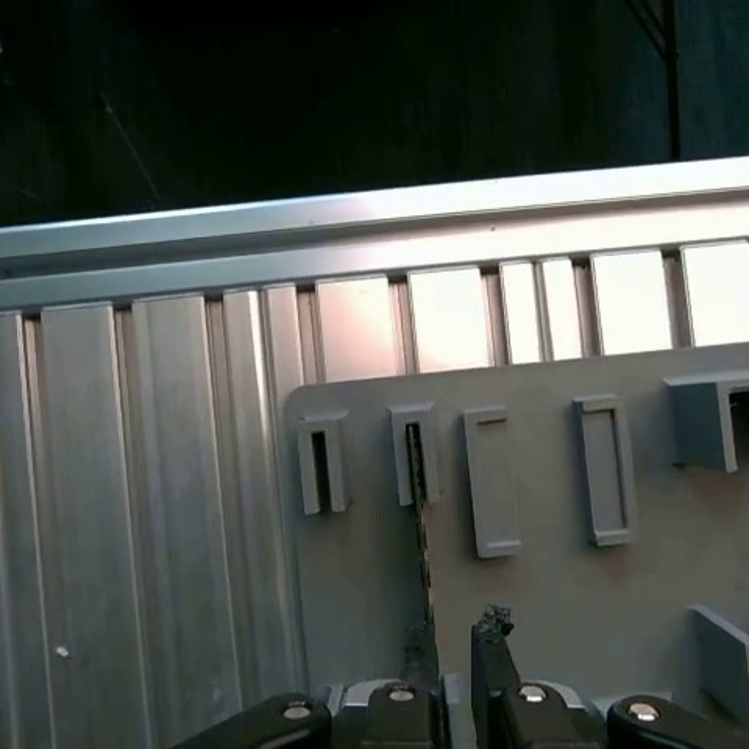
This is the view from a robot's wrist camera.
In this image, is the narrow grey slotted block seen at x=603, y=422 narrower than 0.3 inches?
No

